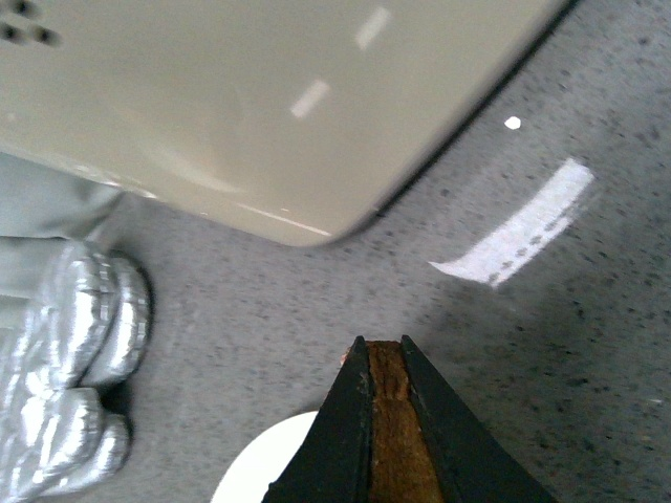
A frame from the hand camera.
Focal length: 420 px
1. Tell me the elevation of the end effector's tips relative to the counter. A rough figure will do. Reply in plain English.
The tool tip's height over the counter is 7cm.
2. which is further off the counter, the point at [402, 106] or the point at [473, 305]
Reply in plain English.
Of the point at [402, 106] and the point at [473, 305], the point at [402, 106] is higher.
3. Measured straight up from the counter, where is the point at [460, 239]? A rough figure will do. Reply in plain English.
The point at [460, 239] is 0cm above the counter.
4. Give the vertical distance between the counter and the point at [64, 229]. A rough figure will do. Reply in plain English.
The point at [64, 229] is 3cm above the counter.
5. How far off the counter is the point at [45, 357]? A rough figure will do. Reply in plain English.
Relative to the counter, the height of the point at [45, 357] is 4cm.
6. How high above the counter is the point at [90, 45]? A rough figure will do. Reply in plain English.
Relative to the counter, the height of the point at [90, 45] is 13cm.
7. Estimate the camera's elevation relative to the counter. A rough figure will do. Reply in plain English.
The lens's height over the counter is 16cm.
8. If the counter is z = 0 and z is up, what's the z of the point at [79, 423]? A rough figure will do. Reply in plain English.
The point at [79, 423] is 4cm above the counter.
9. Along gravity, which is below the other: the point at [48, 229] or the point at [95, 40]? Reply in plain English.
Of the point at [48, 229] and the point at [95, 40], the point at [48, 229] is lower.
